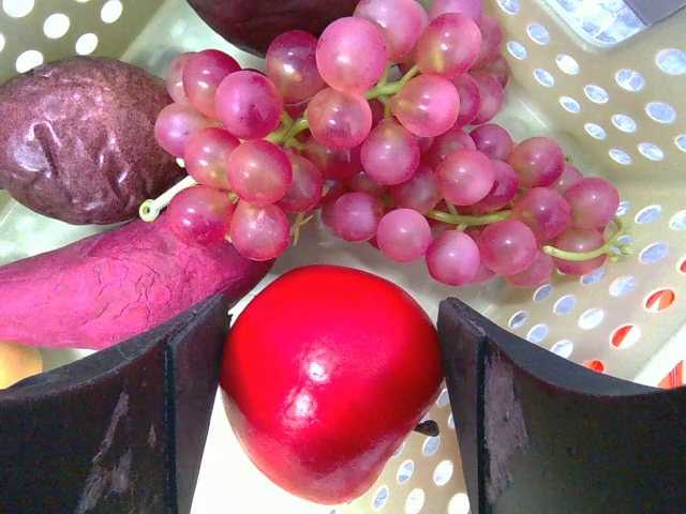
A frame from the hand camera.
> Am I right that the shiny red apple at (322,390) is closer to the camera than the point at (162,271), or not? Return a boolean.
True
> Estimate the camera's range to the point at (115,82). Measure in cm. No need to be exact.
Depth: 13 centimeters.
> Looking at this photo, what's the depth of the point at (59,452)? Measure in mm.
Roughly 61 millimeters.
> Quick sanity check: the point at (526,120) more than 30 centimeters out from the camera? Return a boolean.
False
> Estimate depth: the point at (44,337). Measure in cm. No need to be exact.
It's 15 centimeters away.
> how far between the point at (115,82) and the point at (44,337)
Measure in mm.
My estimate is 91 millimeters.
